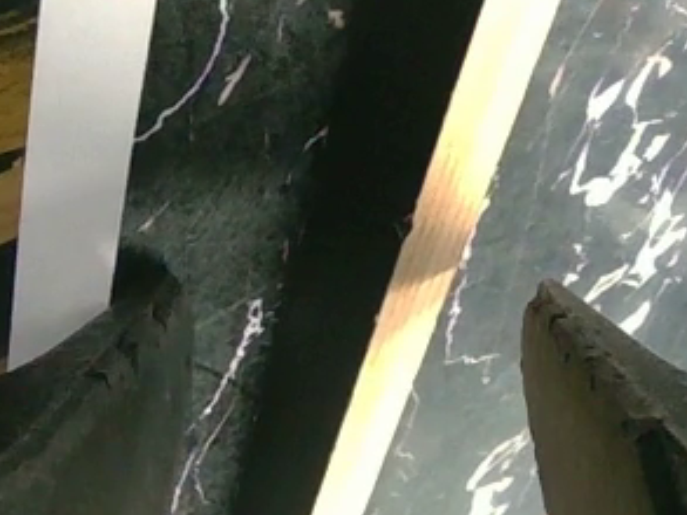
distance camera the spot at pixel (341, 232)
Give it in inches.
6.1 in
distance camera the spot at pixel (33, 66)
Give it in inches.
4.1 in
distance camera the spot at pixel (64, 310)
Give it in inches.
5.2 in
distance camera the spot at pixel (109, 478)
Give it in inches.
4.1 in
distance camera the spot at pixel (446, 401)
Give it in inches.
9.5 in
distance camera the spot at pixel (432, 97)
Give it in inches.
5.2 in
